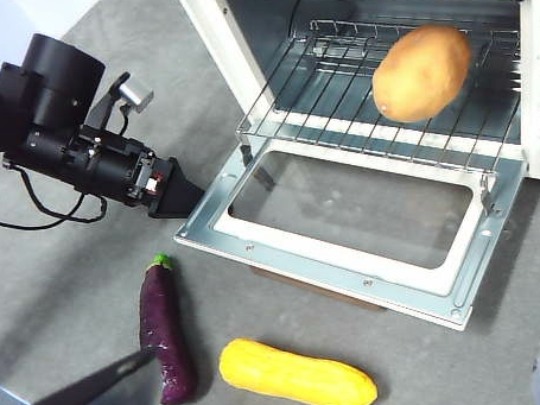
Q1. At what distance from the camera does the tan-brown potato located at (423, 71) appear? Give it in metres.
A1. Roughly 0.409 metres from the viewpoint.

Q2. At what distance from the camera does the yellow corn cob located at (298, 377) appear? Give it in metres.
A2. Roughly 0.413 metres from the viewpoint.

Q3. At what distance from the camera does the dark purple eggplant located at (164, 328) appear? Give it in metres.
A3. Roughly 0.468 metres from the viewpoint.

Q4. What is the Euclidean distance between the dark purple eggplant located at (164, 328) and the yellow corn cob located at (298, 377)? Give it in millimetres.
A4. The distance is about 137 millimetres.

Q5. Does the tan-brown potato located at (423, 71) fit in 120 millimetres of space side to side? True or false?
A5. True.

